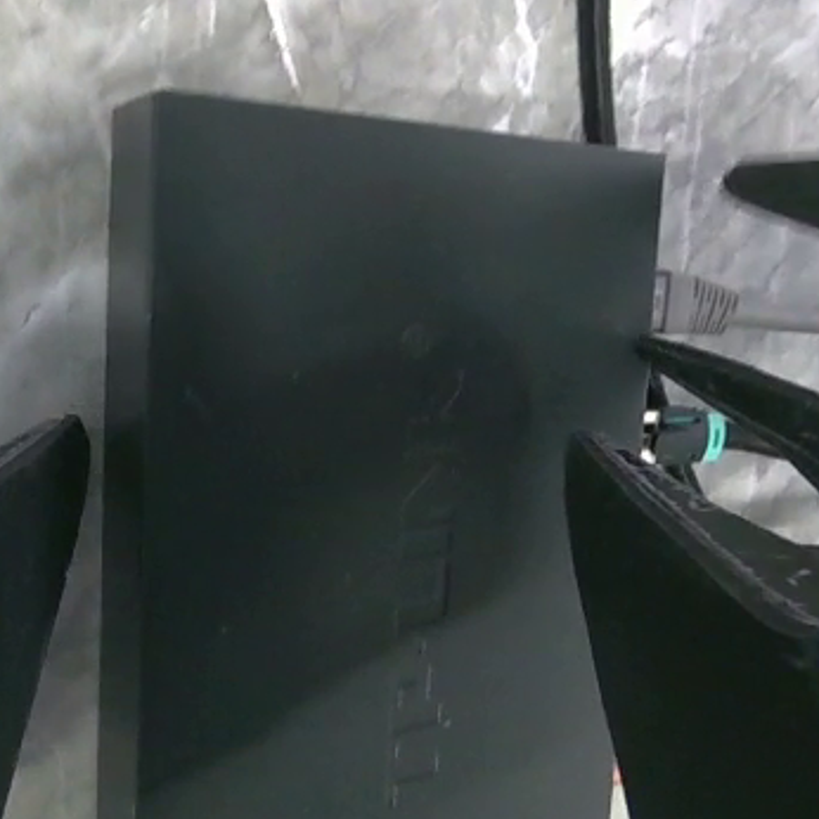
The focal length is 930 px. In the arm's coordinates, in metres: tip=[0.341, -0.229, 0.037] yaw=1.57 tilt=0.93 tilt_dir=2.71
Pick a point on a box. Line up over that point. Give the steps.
Box: pixel (363, 547)
Going straight down, the gripper lands at: (322, 447)
Offset right in the picture ≈ 0.007 m
Offset up in the picture ≈ -0.017 m
Picture right, in the arm's axes = (cos(yaw), sin(yaw)) = (cos(1.57), sin(1.57)) = (0.001, 1.000)
Picture up, in the arm's axes = (-sin(yaw), cos(yaw)) = (-1.000, 0.001)
Move = offset right × picture right + offset up × picture up = 0.007 × (0.001, 1.000) + (-0.017) × (-1.000, 0.001) = (0.017, 0.007) m
Goal = tip + move = (0.341, -0.229) + (0.017, 0.007) = (0.358, -0.222) m
Length of the move = √(0.017² + 0.007²) = 0.018 m
Already lined up (within 0.02 m)? 0.018 < 0.02, so yes
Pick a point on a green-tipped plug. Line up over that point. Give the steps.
Green-tipped plug: pixel (687, 439)
Going straight down, the gripper lands at: (322, 447)
Offset right in the picture ≈ 0.091 m
Offset up in the picture ≈ -0.006 m
Picture right, in the arm's axes = (cos(yaw), sin(yaw)) = (cos(1.57), sin(1.57)) = (0.001, 1.000)
Picture up, in the arm's axes = (-sin(yaw), cos(yaw)) = (-1.000, 0.001)
Move = offset right × picture right + offset up × picture up = 0.091 × (0.001, 1.000) + (-0.006) × (-1.000, 0.001) = (0.006, 0.091) m
Goal = tip + move = (0.341, -0.229) + (0.006, 0.091) = (0.347, -0.138) m
Length of the move = √(0.006² + 0.091²) = 0.091 m
Already lined up (within 0.02 m)? 0.091 ≥ 0.02, so no
